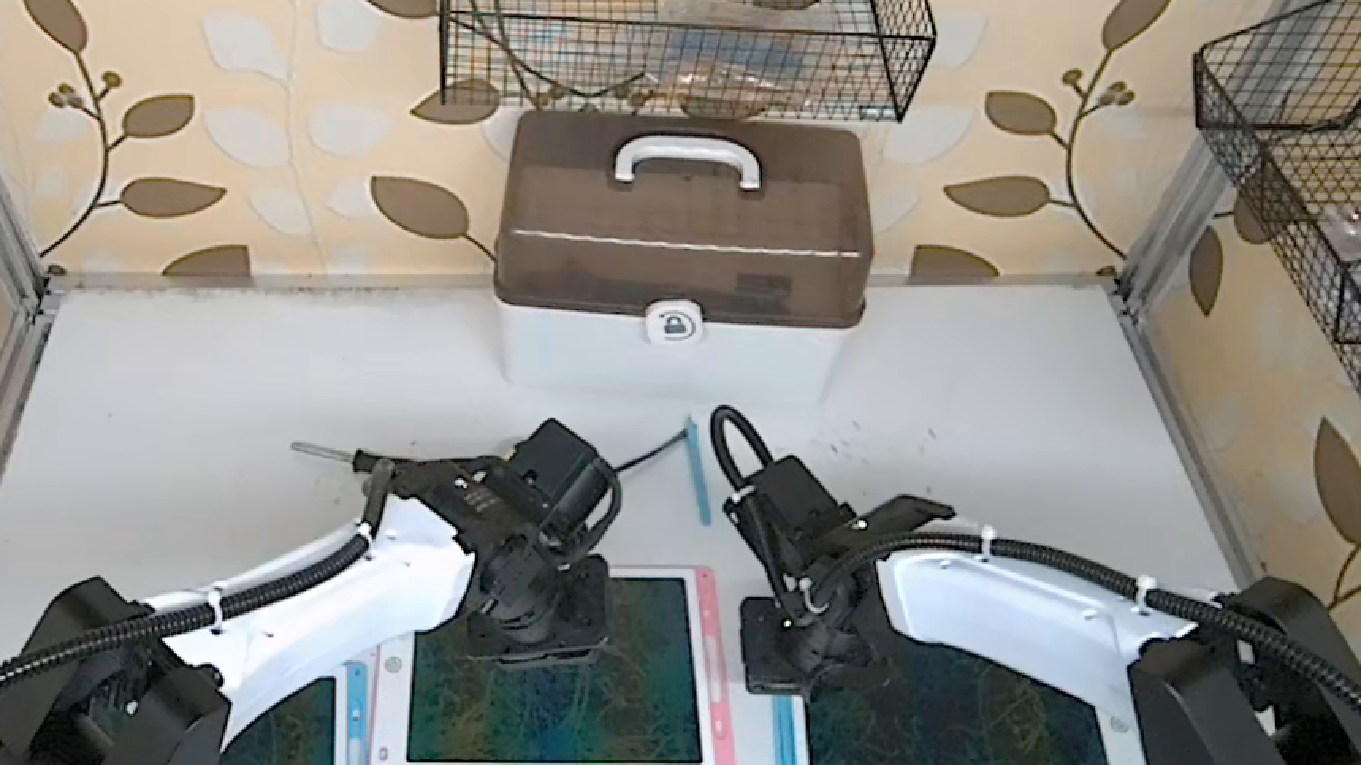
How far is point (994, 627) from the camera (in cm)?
60.1
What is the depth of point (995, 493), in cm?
107.1
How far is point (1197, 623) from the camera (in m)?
0.513
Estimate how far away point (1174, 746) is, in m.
0.486
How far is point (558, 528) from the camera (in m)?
0.722
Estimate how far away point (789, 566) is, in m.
0.748
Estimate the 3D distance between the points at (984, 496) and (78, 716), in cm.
83.0
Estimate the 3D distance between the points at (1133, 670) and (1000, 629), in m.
0.102
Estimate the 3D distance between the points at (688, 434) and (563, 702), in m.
0.297
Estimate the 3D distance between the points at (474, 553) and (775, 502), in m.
0.246
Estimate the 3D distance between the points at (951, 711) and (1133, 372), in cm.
44.7
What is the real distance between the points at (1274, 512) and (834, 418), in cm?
40.0
